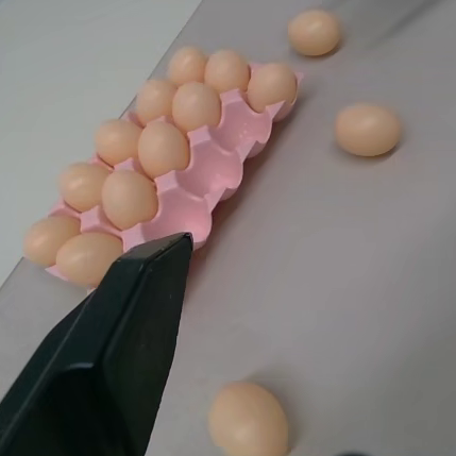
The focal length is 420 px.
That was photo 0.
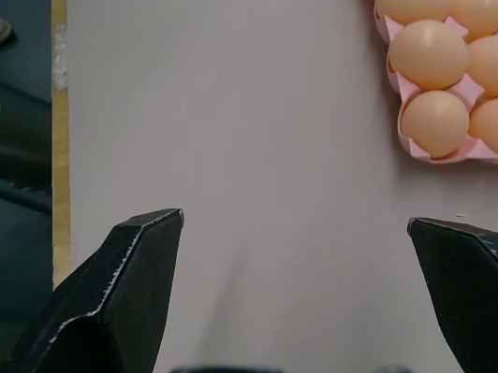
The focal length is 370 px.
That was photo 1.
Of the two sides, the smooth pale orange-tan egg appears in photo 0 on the left.
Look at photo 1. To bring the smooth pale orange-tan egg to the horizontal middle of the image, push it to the left.
